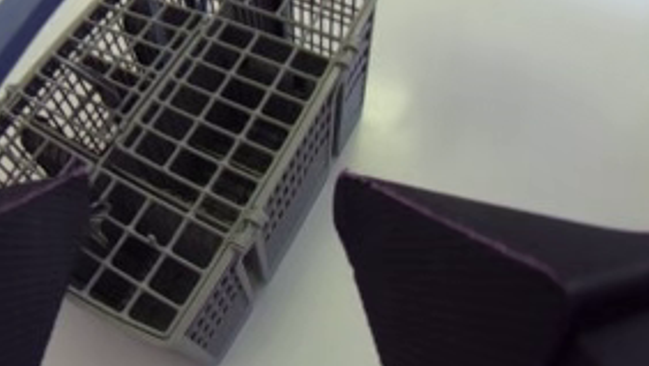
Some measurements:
[INFO] pixel (433, 33) depth value: 40.9 centimeters.
[INFO] depth of pixel (640, 139): 36.6 centimeters.
[INFO] pixel (136, 33) depth: 26.6 centimeters.
[INFO] depth of pixel (410, 166): 35.7 centimeters.
